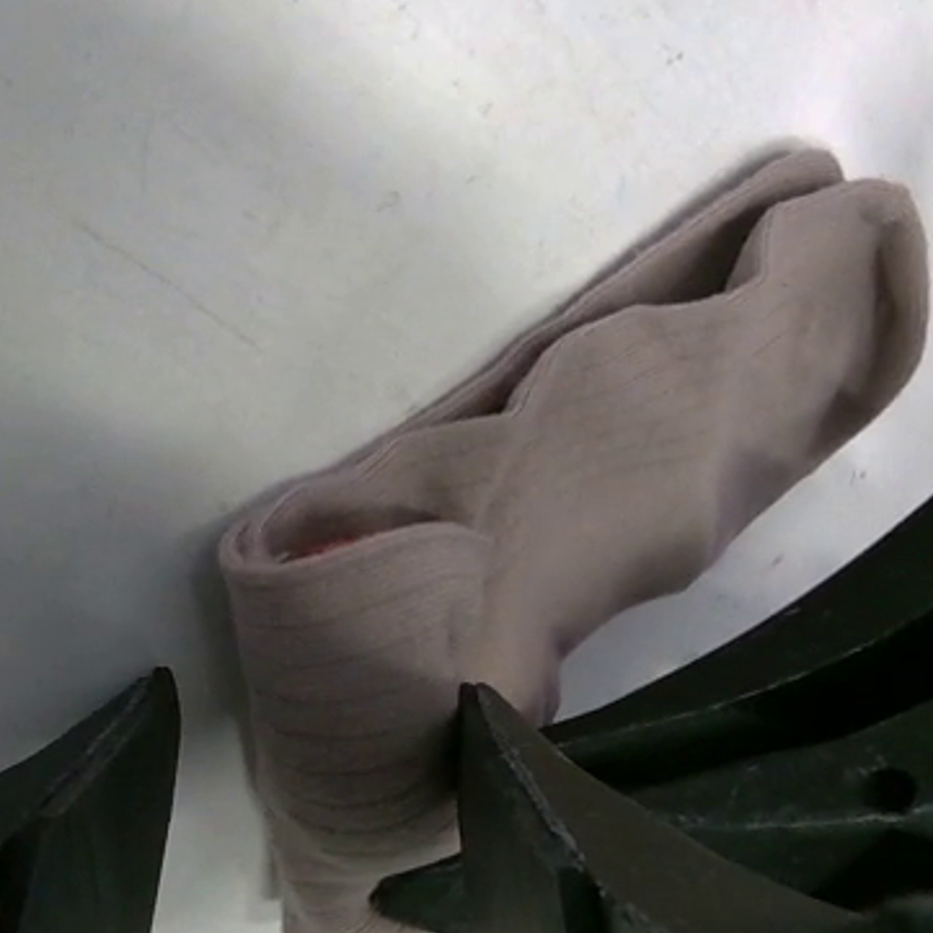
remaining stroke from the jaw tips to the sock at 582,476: 4.8 centimeters
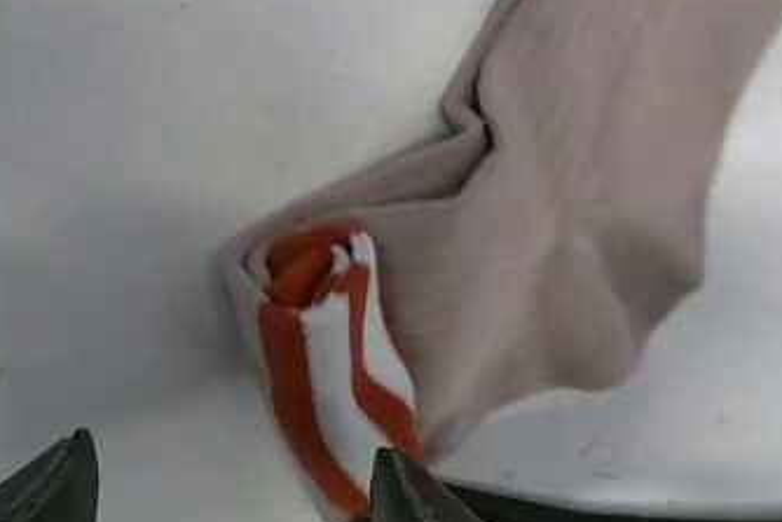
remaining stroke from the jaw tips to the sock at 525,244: 8.1 centimeters
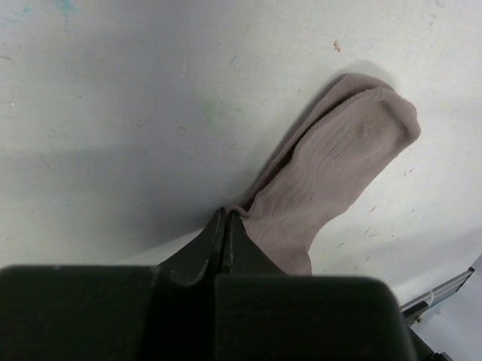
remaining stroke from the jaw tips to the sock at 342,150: 3.8 centimeters
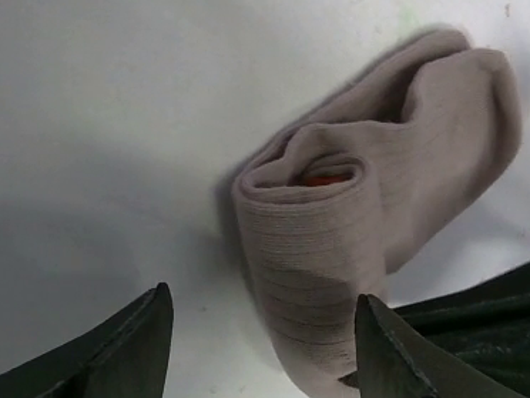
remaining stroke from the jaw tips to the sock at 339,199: 2.5 centimeters
